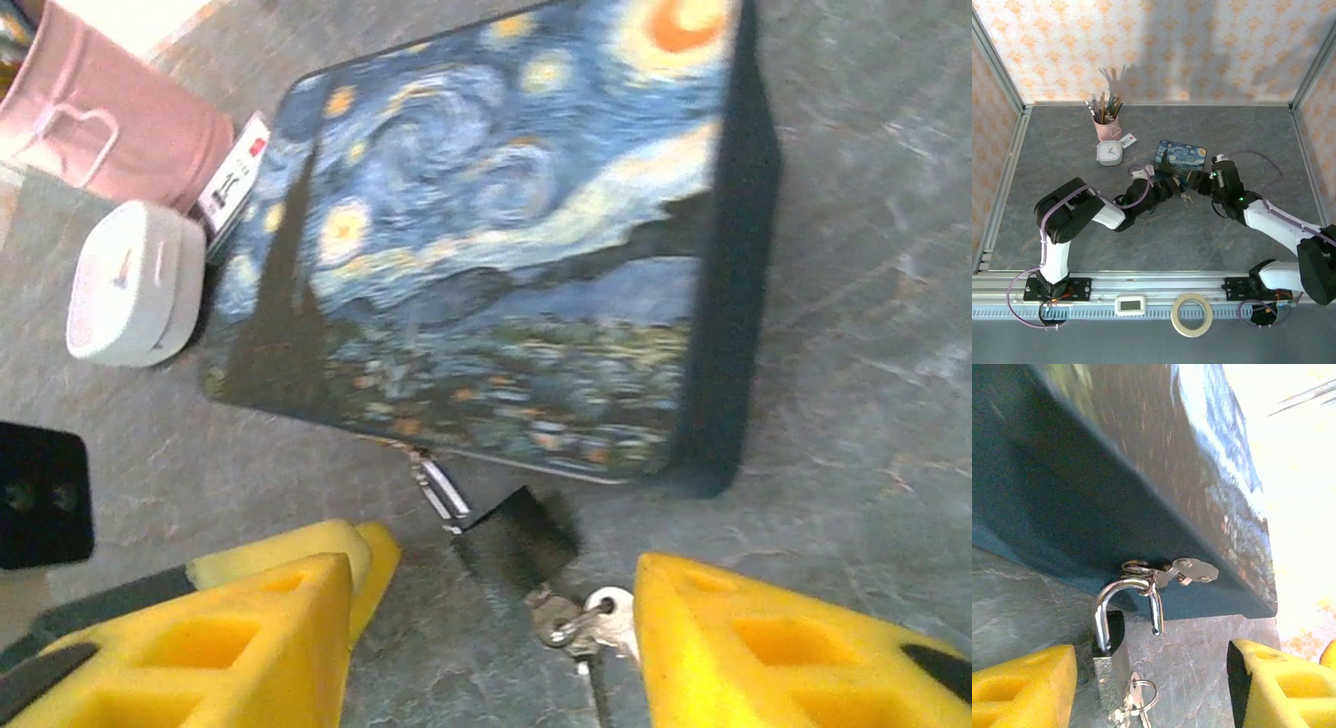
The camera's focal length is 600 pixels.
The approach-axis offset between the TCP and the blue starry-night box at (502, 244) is 7.9 centimeters.
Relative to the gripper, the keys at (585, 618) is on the right.
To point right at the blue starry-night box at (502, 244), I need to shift 0.2 centimeters to the right and 3.3 centimeters up.
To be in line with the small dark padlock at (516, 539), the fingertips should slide 0.7 centimeters to the right.
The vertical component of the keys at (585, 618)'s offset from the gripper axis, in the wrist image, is 8.3 centimeters down.
